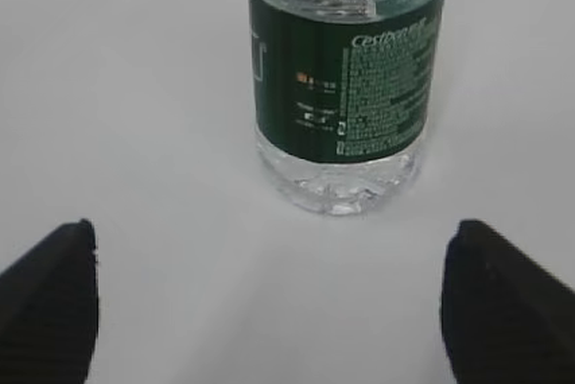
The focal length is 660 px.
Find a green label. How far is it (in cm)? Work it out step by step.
Position in the image: (341, 88)
Endpoints: (255, 75), (430, 79)
Span in the image = √((430 − 255)² + (79 − 75)²) = 175 px
Actual span ≈ 5.5 cm
Distance = focal length × actual span / span in the image = 660 × 5.5 / 175 = 20.7 cm
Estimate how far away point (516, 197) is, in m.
0.235
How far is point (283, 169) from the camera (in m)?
0.222
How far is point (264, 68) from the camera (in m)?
0.204
